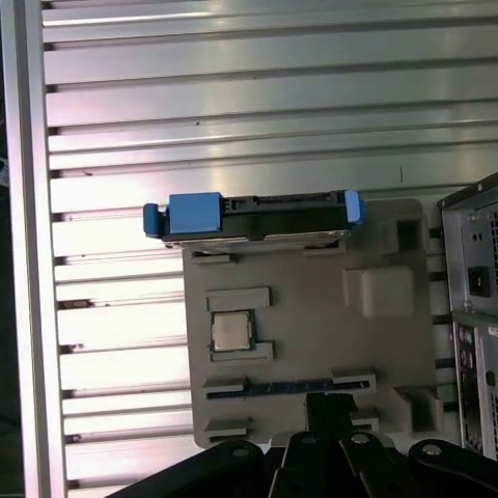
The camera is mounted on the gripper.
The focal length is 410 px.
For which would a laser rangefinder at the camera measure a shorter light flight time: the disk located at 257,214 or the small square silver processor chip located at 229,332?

the disk

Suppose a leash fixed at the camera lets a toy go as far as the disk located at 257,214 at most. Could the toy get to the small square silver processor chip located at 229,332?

no

